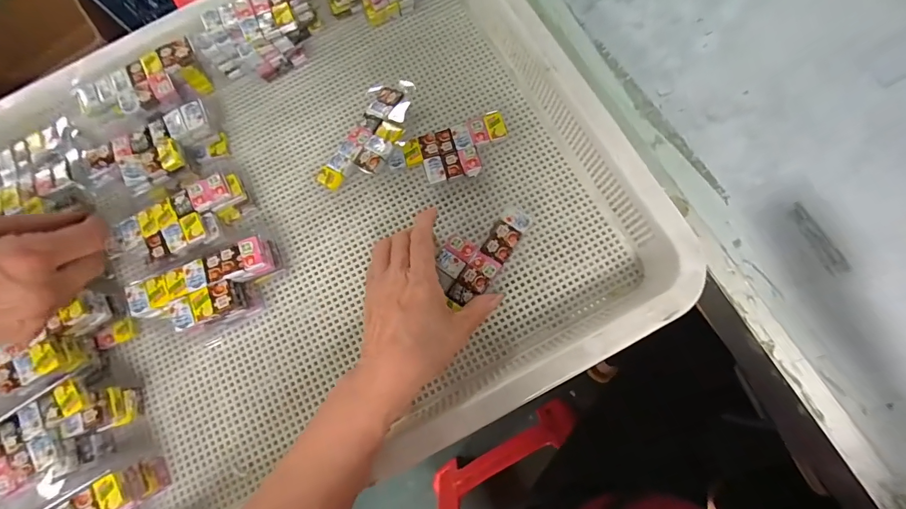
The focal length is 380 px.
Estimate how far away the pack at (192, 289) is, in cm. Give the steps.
Edges: (130, 314), (279, 256)
Actual span ≈ 14.0 cm
Apparent span = √((279 - 130)² + (314 - 256)²) = 160 px
Depth = focal length × actual span / apparent span = 380 × 14.0 / 160 = 33.2 cm
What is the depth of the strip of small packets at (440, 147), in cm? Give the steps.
Edges: (390, 169), (508, 131)
Actual span ≈ 11.7 cm
Apparent span = √((508 - 390)² + (169 - 131)²) = 124 px
Depth = focal length × actual span / apparent span = 380 × 11.7 / 124 = 35.9 cm
